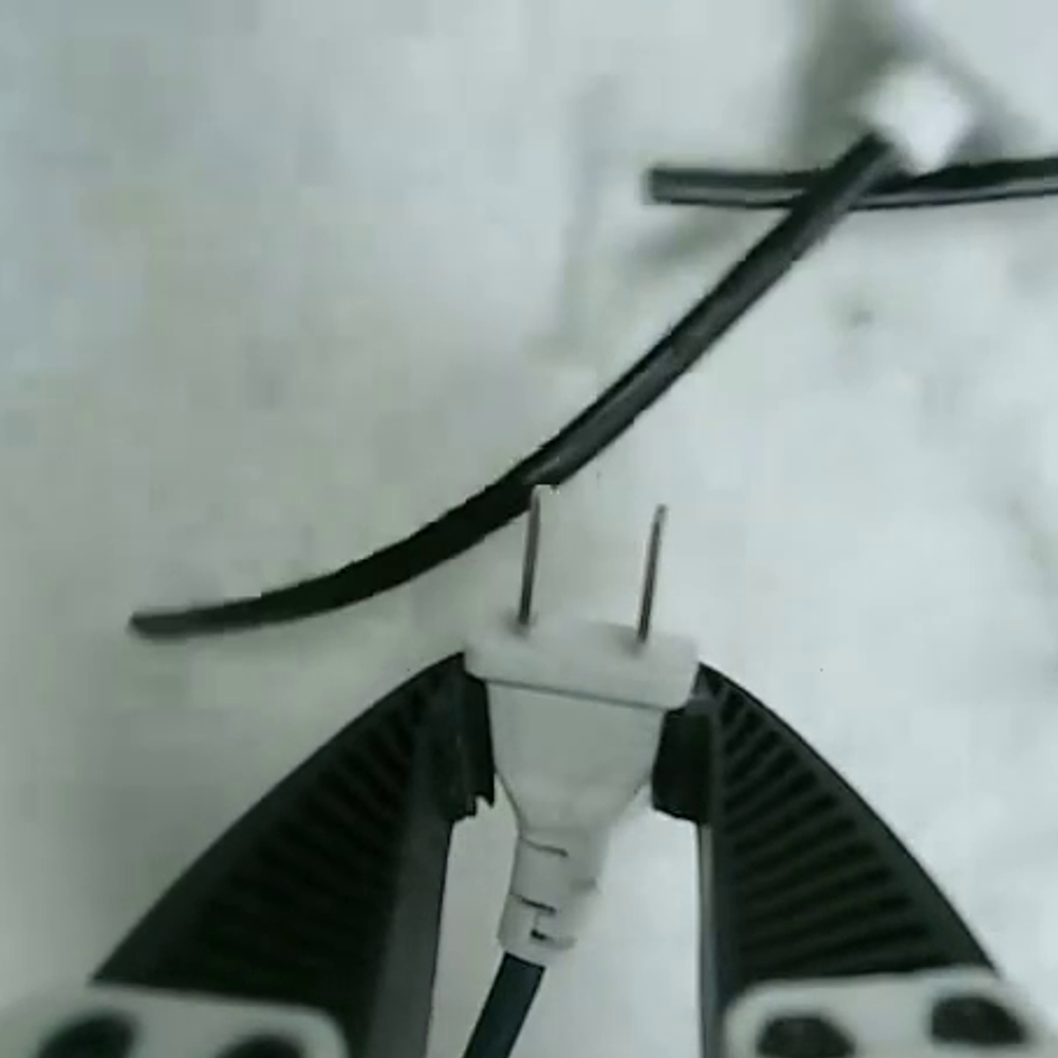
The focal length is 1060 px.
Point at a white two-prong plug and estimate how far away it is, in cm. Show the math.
Position in the image: (583, 693)
Opposite edges: (488, 689), (653, 760)
Size in pixels = √((653 - 488)² + (760 - 689)²) = 180 px
Physical size ≈ 2.1 cm
Distance = focal length × physical size / size in pixels = 1060 × 2.1 / 180 = 12.4 cm
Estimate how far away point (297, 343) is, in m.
0.147
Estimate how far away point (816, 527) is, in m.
0.139
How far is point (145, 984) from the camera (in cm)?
8.0
